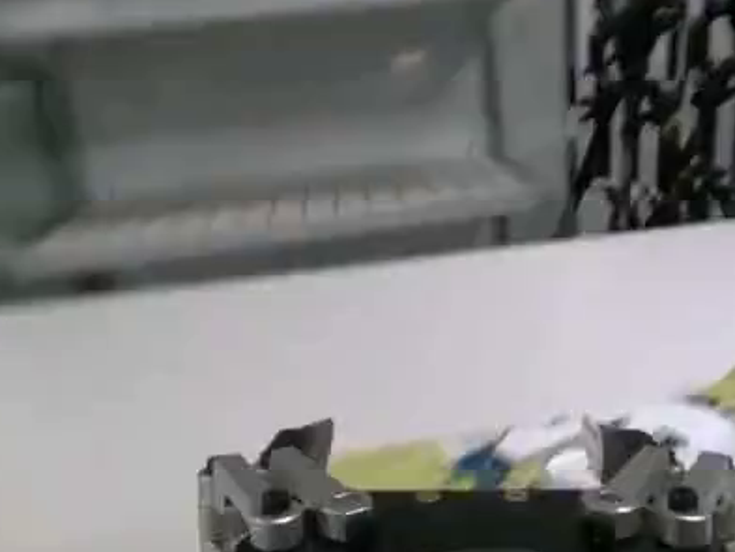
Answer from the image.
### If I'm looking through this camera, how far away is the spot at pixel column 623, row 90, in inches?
approximately 46 in

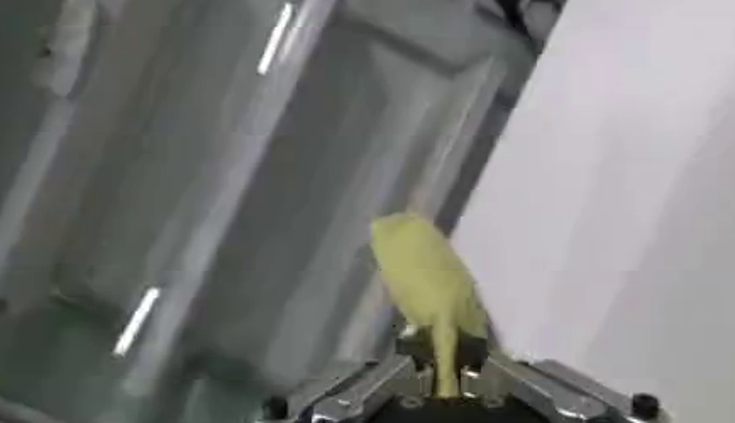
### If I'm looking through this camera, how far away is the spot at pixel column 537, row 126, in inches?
approximately 22 in

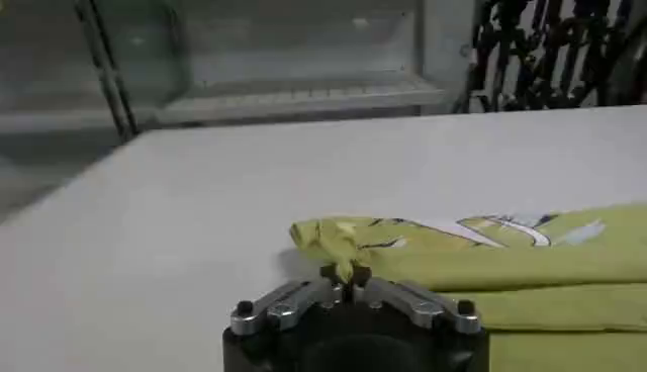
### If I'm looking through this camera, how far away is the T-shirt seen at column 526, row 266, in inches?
approximately 9 in

